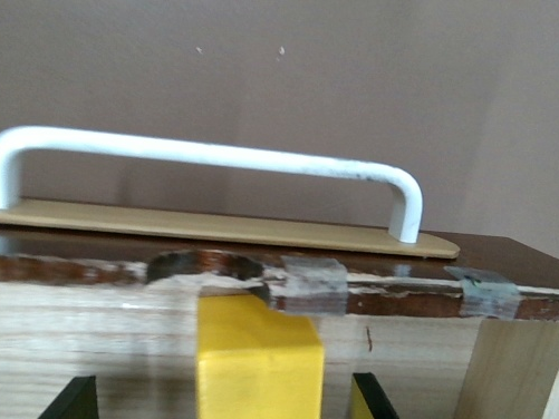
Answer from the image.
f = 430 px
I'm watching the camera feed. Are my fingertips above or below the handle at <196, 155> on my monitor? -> Below.
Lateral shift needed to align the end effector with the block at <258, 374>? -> Right 12 mm.
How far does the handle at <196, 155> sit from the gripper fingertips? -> 86 mm.
